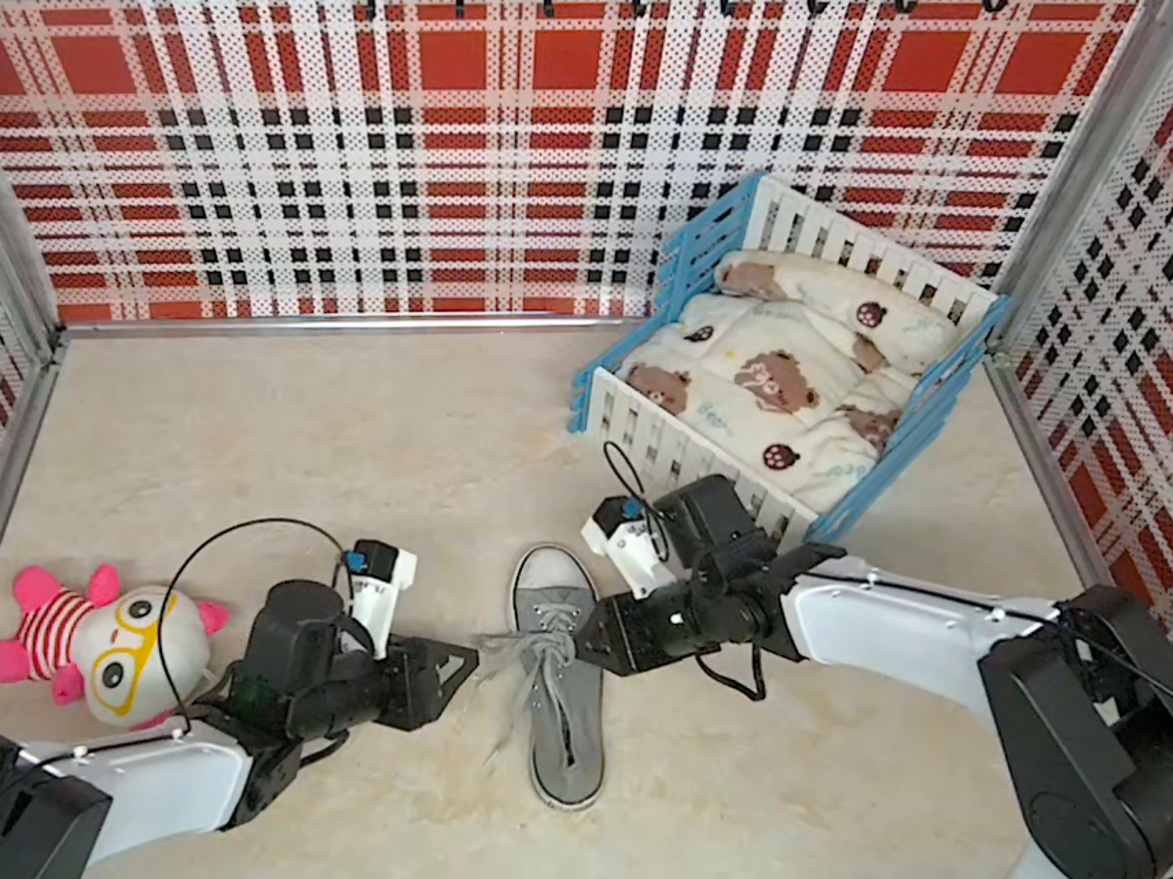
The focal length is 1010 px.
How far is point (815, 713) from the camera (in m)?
0.922
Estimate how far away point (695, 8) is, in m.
0.966
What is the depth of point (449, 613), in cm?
98.8
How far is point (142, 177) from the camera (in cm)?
113.6
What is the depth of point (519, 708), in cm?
91.6
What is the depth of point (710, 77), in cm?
103.3
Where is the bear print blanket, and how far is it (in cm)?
(813, 379), 103.9 cm
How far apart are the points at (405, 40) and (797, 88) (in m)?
0.405
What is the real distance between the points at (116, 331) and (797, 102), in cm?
86.0
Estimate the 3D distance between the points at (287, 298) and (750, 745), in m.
0.764
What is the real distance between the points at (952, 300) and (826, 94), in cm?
25.1
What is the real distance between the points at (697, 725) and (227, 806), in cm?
45.1
